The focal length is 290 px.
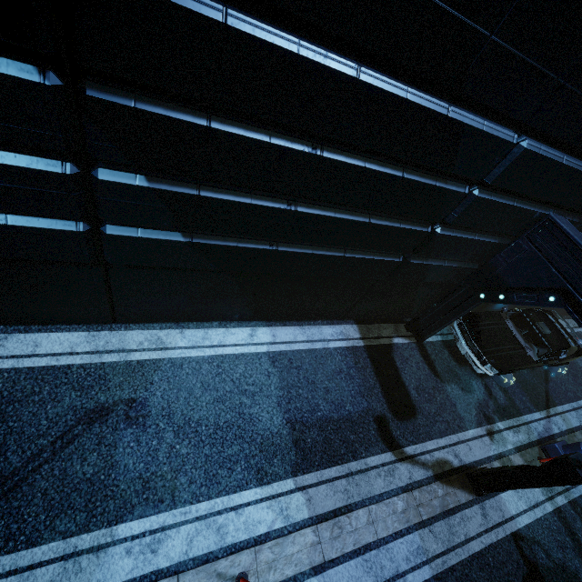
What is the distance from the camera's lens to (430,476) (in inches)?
279

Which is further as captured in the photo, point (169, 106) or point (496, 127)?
point (496, 127)

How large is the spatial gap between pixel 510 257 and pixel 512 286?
699 mm

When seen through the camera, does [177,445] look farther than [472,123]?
Yes

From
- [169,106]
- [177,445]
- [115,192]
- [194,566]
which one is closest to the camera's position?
[169,106]

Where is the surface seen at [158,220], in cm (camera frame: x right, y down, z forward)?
(-192, -102, 423)

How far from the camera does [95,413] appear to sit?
5.41 metres

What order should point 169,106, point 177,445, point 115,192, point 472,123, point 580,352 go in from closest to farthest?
1. point 169,106
2. point 115,192
3. point 472,123
4. point 177,445
5. point 580,352

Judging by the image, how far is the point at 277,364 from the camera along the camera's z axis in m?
7.36

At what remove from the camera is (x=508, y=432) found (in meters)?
8.81

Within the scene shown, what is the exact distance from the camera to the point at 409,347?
941 cm

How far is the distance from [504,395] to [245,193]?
420 inches

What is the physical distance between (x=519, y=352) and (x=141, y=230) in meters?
10.4

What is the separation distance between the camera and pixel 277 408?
6.70 metres

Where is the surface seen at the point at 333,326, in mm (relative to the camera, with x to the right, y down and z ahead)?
(1273, 1081, 8758)

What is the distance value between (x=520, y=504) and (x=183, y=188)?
10724 mm

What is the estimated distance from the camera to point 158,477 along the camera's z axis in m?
5.20

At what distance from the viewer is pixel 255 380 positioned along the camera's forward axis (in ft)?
22.6

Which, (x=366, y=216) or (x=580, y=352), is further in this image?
(x=580, y=352)

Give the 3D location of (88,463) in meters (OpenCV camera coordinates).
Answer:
(-3.46, 2.94, 4.97)

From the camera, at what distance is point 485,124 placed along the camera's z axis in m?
4.22

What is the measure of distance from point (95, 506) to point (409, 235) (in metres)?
7.31

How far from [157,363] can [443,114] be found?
22.2 feet
